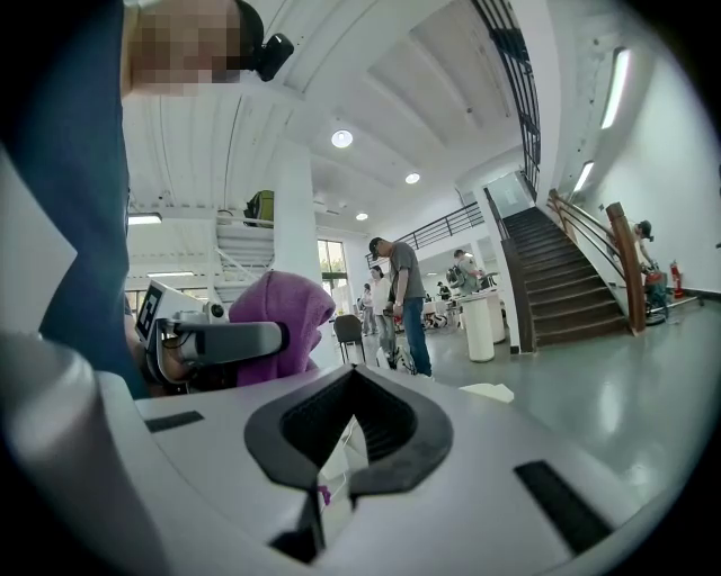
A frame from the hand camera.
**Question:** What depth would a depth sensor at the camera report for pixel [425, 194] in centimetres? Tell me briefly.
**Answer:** Roughly 641 cm.

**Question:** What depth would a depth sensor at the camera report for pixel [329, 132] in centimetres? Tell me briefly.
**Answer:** Roughly 366 cm.

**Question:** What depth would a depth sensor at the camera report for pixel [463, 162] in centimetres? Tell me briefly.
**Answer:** Roughly 460 cm.

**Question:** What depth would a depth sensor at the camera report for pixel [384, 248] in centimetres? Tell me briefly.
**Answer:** Roughly 178 cm.

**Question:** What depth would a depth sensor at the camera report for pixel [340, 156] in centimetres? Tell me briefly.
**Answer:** Roughly 453 cm.

